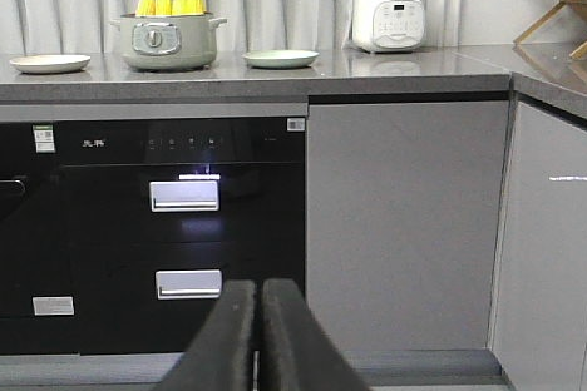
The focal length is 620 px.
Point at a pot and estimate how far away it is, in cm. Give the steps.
Location: (158, 43)
Opposite edges: (122, 42), (215, 41)
Apparent size = sqrt((215 - 122)^2 + (42 - 41)^2) = 93 px
True size: about 22.8 cm
Depth = focal length * true size / apparent size = 620 * 22.8 / 93 = 152.0 cm
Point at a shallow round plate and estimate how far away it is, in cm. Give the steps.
Location: (37, 64)
Opposite edges: (13, 65), (88, 62)
Apparent size = sqrt((88 - 13)^2 + (65 - 62)^2) = 75 px
True size: about 17.8 cm
Depth = focal length * true size / apparent size = 620 * 17.8 / 75 = 147.1 cm
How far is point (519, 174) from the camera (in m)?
1.38
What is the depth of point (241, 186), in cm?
148.9
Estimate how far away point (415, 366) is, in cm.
163.6
